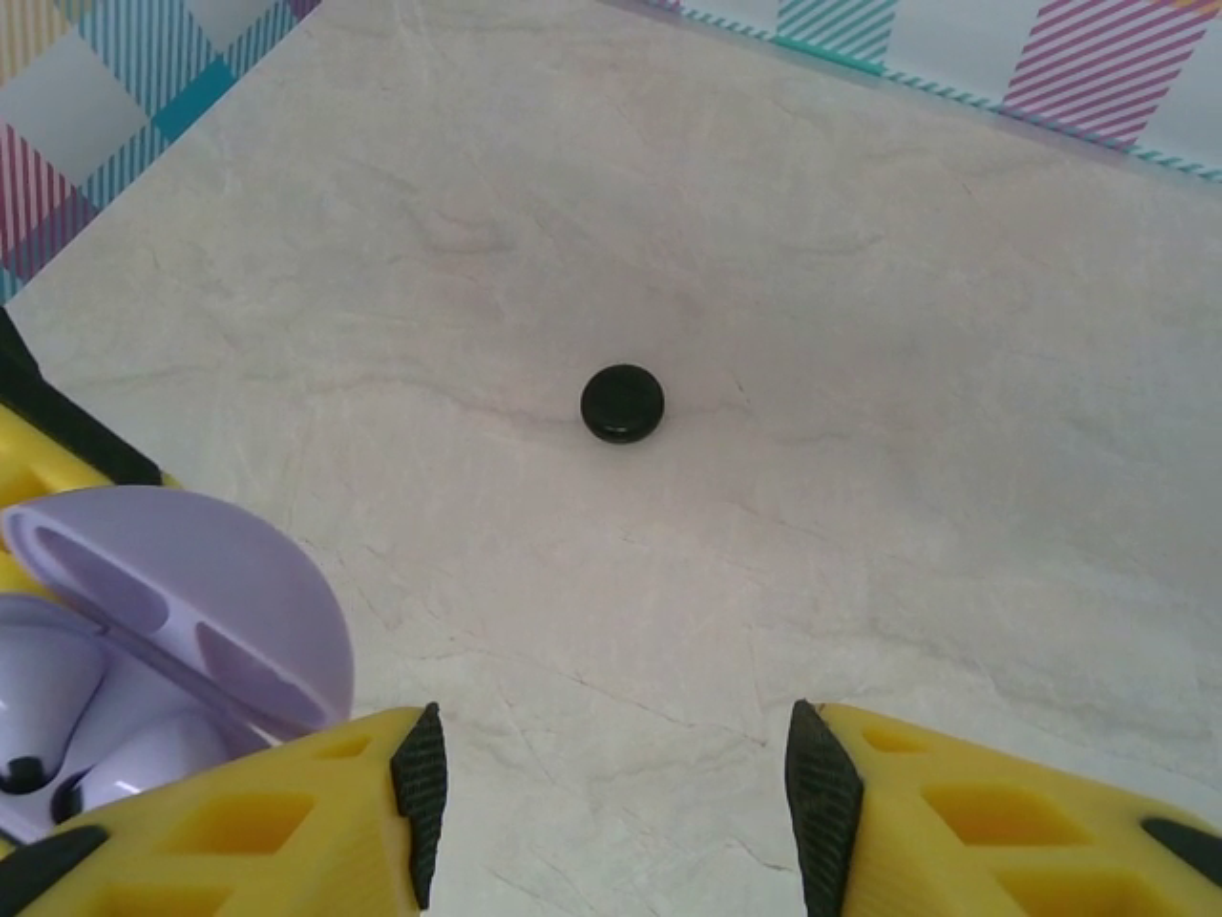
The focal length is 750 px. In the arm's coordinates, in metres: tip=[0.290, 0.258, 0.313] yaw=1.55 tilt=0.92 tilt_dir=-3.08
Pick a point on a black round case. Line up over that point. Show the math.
Black round case: pixel (623, 402)
Where the gripper would land: (680, 804)
Error right in the picture ≈ -0.022 m
Error up in the picture ≈ 0.214 m
Picture right, in the arm's axes = (cos(yaw), sin(yaw)) = (cos(1.55), sin(1.55)) = (0.021, 1.000)
Picture up, in the arm's axes = (-sin(yaw), cos(yaw)) = (-1.000, 0.021)
Move = error right · picture right + error up · picture up = -0.022 · (0.021, 1.000) + 0.214 · (-1.000, 0.021) = (-0.214, -0.018) m
New position = tip + move = (0.290, 0.258) + (-0.214, -0.018) = (0.076, 0.240) m
Length of the move = √((-0.214)² + (-0.018)²) = 0.215 m
Lined up already (within 0.02 m)? 0.215 ≥ 0.02, so no
